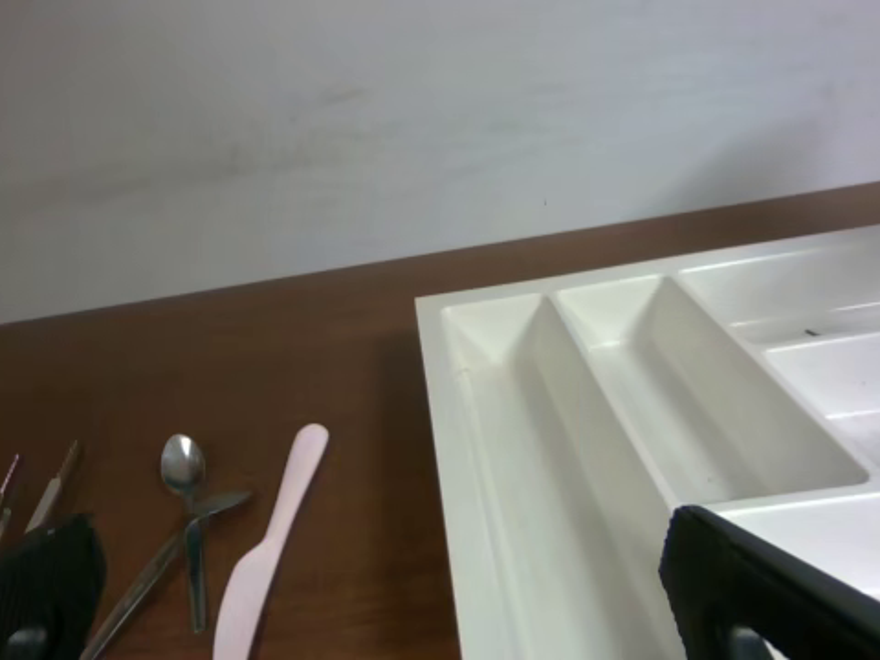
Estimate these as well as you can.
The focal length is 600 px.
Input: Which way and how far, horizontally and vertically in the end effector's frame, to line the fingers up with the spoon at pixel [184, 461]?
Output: Left: 12.6cm, then down: 16.2cm
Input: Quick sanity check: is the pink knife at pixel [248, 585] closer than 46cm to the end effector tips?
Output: Yes
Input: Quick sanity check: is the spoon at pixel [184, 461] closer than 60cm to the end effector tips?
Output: Yes
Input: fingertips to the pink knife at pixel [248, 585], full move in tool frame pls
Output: Left: 7.0cm, then down: 17.6cm, then forward: 14.3cm
